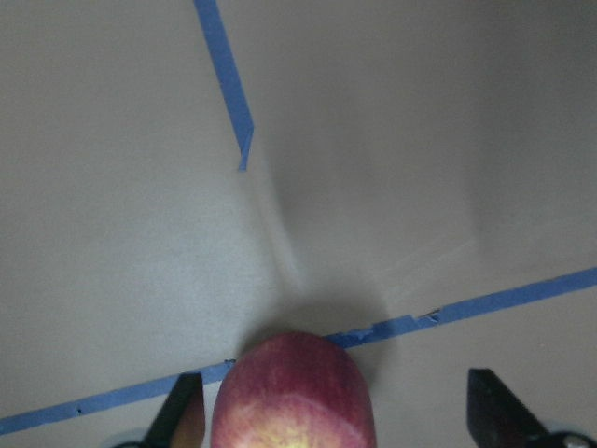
The depth of pixel 557,188 is 20.5 centimeters.
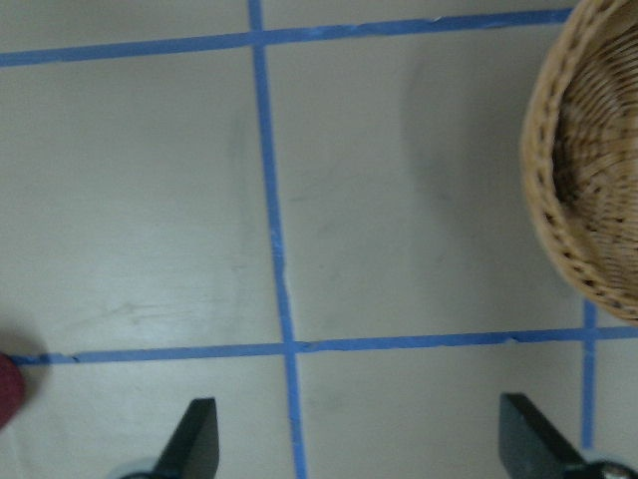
The depth of pixel 369,301 is 36.2 centimeters.
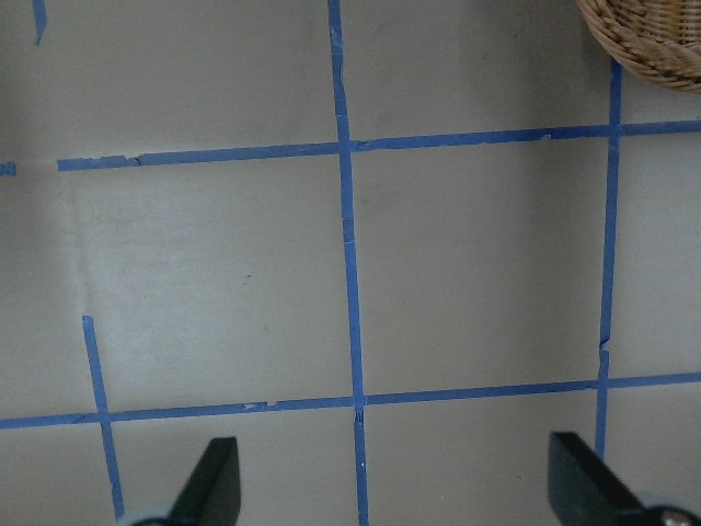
The depth of pixel 436,274 is 46.4 centimeters.
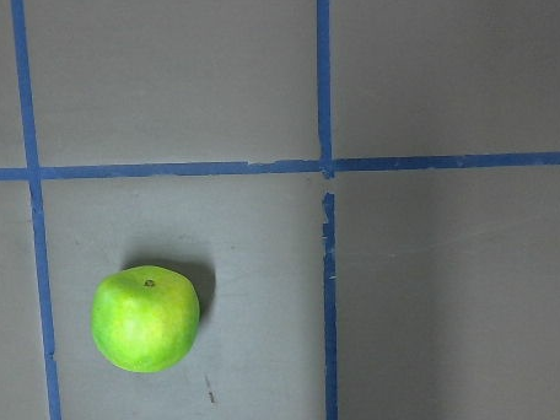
The depth of pixel 297,286 is 46.6 centimeters.
